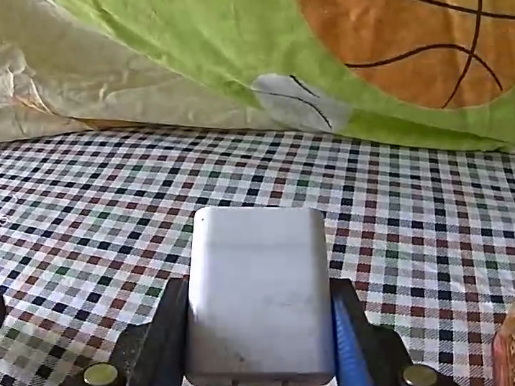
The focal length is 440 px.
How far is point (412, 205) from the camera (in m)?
0.246
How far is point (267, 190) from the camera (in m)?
0.266
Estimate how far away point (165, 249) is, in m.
0.231
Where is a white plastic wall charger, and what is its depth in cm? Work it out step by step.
Location: (260, 328)
Endpoints: (188, 322), (331, 322)
Apparent span = 331 − 188 = 143 px
Real span ≈ 3.5 cm
Distance = focal length × real span ÷ apparent span = 440 × 3.5 ÷ 143 = 10.8 cm
